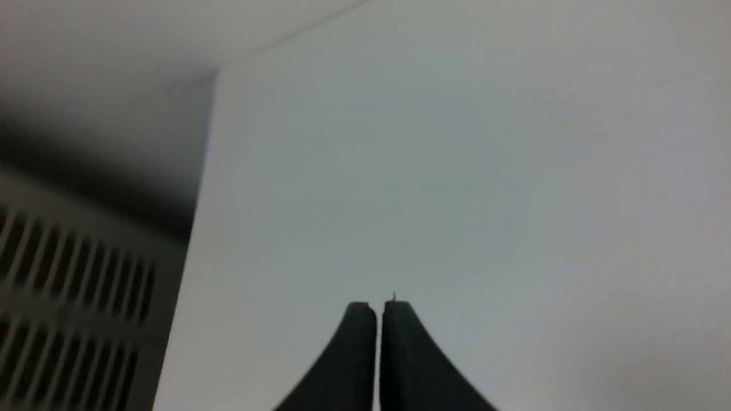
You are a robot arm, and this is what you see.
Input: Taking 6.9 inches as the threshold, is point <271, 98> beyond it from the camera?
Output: yes
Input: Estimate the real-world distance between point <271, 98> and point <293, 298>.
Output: approximately 7.3 inches
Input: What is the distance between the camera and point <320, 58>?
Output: approximately 16.6 inches
